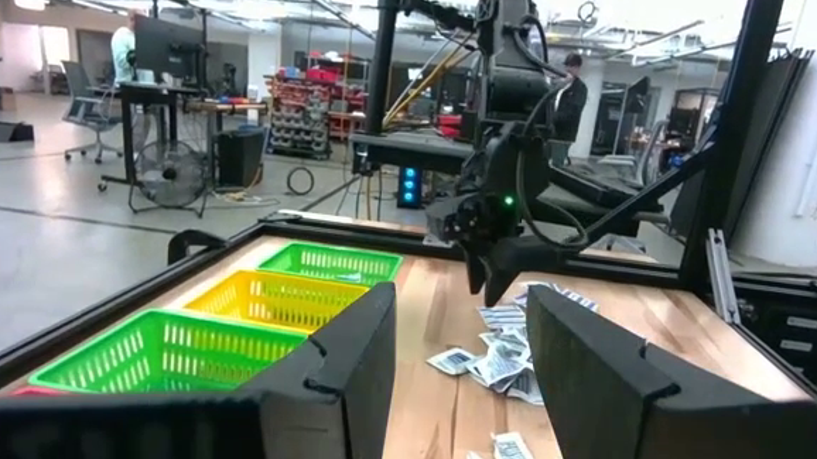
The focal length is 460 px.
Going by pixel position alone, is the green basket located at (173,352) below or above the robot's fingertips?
below
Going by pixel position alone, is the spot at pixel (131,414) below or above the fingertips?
below
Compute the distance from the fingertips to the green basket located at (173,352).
approx. 35.3 cm
